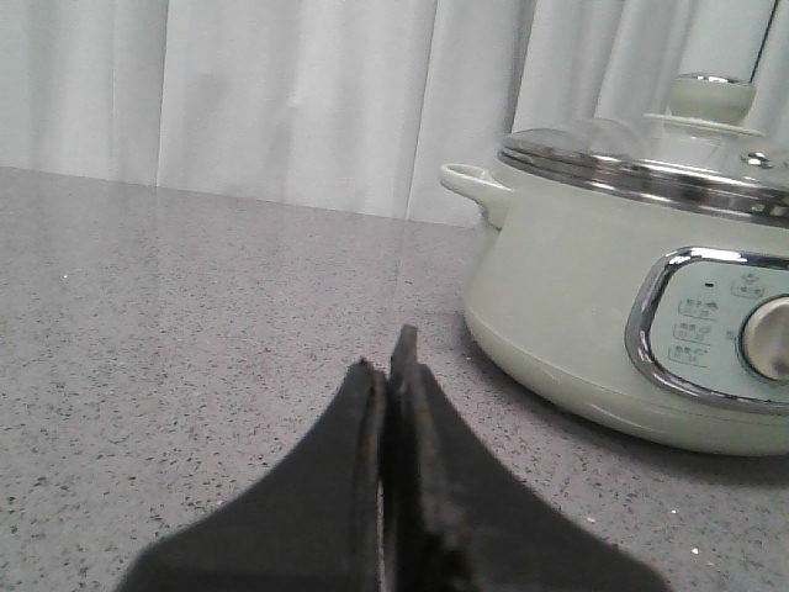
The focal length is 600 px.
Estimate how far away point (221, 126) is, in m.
0.735
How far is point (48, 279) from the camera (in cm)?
43.6
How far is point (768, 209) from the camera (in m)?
0.273
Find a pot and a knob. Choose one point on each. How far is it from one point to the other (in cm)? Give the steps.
Pot: pixel (625, 292), depth ≈ 29.4 cm
Knob: pixel (766, 332), depth ≈ 27.1 cm
Offset across the image ≈ 5.6 cm
Depth offset = 29.4 − 27.1 = 2.3 cm
Straight-line distance = √(offset across the image² + depth offset²) = √(5.6² + 2.3²) = 6.1 cm
